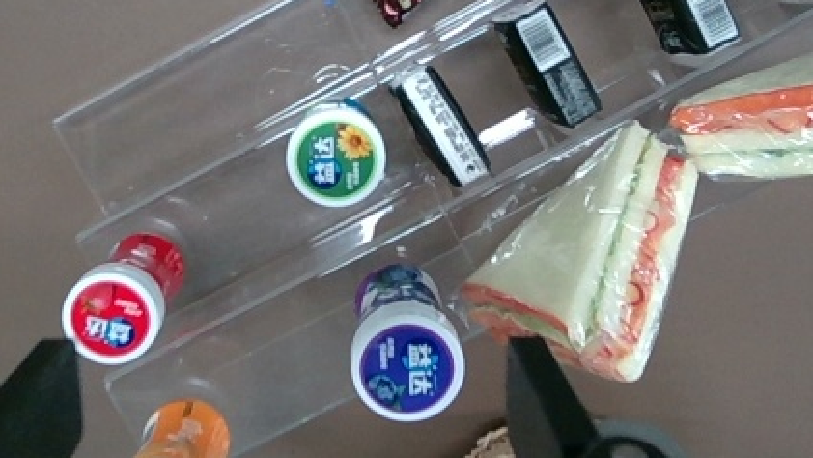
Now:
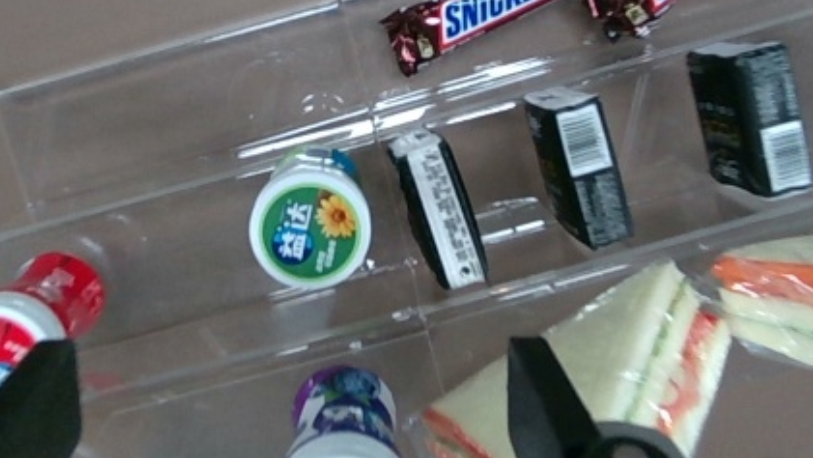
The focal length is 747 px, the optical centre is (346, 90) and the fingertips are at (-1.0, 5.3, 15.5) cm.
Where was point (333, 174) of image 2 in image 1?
[344, 110]
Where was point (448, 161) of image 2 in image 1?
[437, 81]
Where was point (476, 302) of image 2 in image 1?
[485, 190]
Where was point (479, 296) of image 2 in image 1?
[487, 185]
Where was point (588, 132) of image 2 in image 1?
[544, 32]
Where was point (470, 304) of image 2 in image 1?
[480, 193]
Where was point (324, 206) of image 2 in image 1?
[342, 136]
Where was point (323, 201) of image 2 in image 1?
[341, 132]
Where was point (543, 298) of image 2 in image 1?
[539, 174]
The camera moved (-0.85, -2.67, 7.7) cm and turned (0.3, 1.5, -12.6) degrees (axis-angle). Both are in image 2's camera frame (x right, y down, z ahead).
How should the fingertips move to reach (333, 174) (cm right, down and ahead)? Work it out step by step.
Same point in image 1: (344, 110)
Lens distortion: small
Corrected for the turn = (344, 110) rotated by (-0.3, -1.5, 12.6) degrees = (320, 111)
Disparity in y = 111 − 174 = -63 px
Pixels from centre = 111 − 90 = 21 px
Depth = (focal length × move down − pixels from centre × move ahead) ÷ disparity = (747 × (-2.67) − 21 × 7.7) ÷ (-63) = (-1994.49 − 161.7) ÷ (-63) = -2156.19 ÷ (-63) = 34.2 cm
Right of the camera = (x − centre x) × depth ÷ focal length = (333 − 346) × 34.2 ÷ 747 = -0.6 cm
Down from the camera = (y − centre y) × depth ÷ focal length = (174 − 90) × 34.2 ÷ 747 = 3.8 cm
From the fingertips = (right, down, depth) − fingertips = (-0.6, 3.8, 34.2) − (-1.0, 5.3, 15.5) = (0.4, -1.5, 18.7) cm
Would the fingertips close on that exact spot? no
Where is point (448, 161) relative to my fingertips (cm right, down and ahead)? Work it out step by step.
Same point in image 1: (437, 81)
Lens distortion: small
Corrected for the turn = (437, 81) rotated by (-0.3, -1.5, 12.6) degrees = (417, 103)
Disparity in y = 103 − 161 = -58 px
Pixels from centre = 103 − 90 = 13 px
Depth = (focal length × move down − pixels from centre × move ahead) ÷ disparity = (747 × (-2.67) − 13 × 7.7) ÷ (-58) = (-1994.49 − 100.1) ÷ (-58) = -2094.59 ÷ (-58) = 36.1 cm
Right of the camera = (x − centre x) × depth ÷ focal length = (448 − 346) × 36.1 ÷ 747 = 4.9 cm
Down from the camera = (y − centre y) × depth ÷ focal length = (161 − 90) × 36.1 ÷ 747 = 3.4 cm
From the fingertips = (right, down, depth) − fingertips = (4.9, 3.4, 36.1) − (-1.0, 5.3, 15.5) = (5.9, -1.9, 20.6) cm
Would the fingertips close on that exact spot? no
